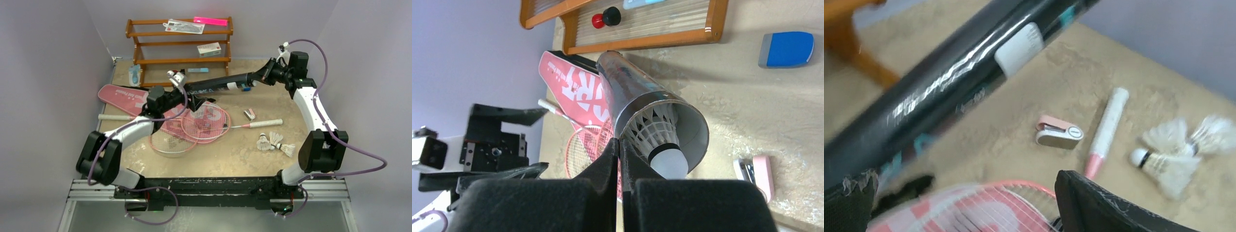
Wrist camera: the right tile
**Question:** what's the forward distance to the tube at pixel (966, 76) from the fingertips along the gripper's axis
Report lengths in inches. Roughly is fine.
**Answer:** 5 inches

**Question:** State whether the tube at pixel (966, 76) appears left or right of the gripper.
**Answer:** left

